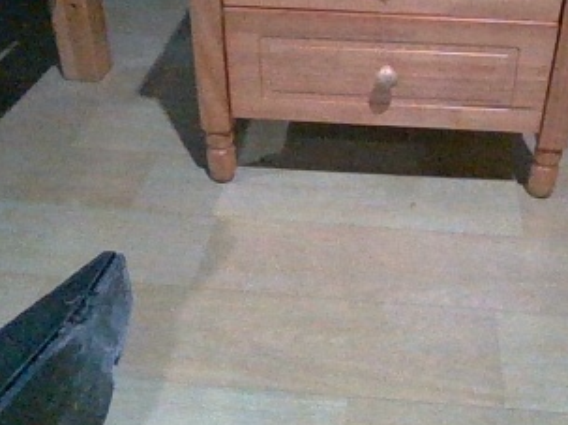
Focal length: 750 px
### Measure pixel (533,27) to pixel (119,146), straight line. Answer in centimeters. Format: JSON
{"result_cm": 56.5}

### Distance from camera: which is greater, pixel (194,298) or pixel (38,321)? Format: JSON
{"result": "pixel (194,298)"}

### Say how much deeper pixel (119,146) sits than pixel (533,27). Answer in centimeters. Format: JSON
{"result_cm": 27.2}

### Say which is nearer to the lens: pixel (250,313) or pixel (130,205). Format: JSON
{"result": "pixel (250,313)"}

### What's the distance to pixel (225,201) from the camera position? Answer in centimeters. Format: JSON
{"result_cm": 93.4}

